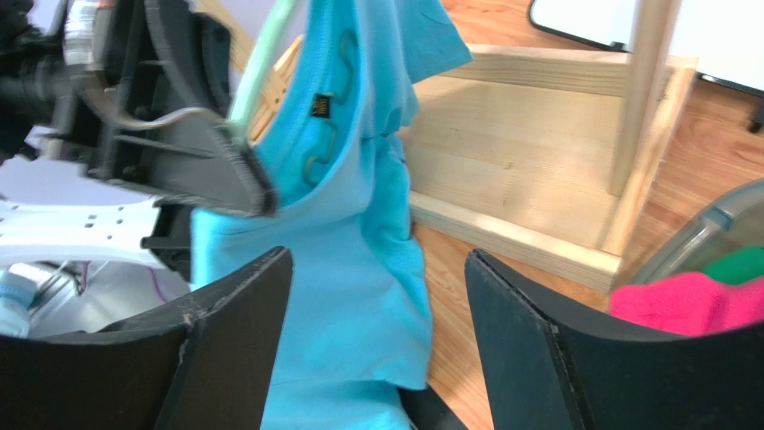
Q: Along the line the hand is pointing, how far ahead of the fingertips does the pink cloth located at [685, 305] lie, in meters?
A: 0.020
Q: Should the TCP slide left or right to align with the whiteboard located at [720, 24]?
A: right
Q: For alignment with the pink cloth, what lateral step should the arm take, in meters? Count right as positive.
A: 0.183
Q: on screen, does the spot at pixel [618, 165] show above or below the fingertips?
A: above
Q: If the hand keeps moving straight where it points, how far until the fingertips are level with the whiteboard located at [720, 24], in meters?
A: 0.292
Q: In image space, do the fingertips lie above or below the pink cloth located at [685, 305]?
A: above
